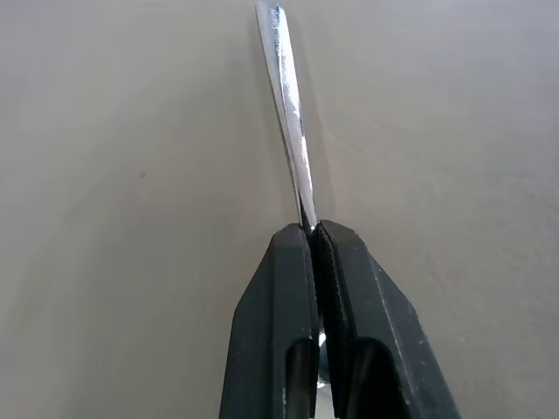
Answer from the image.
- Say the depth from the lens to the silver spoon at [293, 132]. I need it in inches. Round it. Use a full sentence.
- The distance between the lens and the silver spoon at [293, 132] is 5in.
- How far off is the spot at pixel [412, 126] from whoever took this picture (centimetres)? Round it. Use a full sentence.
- The distance between the lens and the spot at pixel [412, 126] is 11cm.
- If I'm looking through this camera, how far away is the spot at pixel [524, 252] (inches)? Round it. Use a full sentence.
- Measured from the camera, the spot at pixel [524, 252] is 4in away.
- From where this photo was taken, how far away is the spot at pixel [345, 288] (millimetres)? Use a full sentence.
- From where the picture was taken, the spot at pixel [345, 288] is about 67mm away.
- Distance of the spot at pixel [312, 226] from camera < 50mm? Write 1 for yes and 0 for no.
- 0
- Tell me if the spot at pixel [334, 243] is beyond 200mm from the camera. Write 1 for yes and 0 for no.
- 0
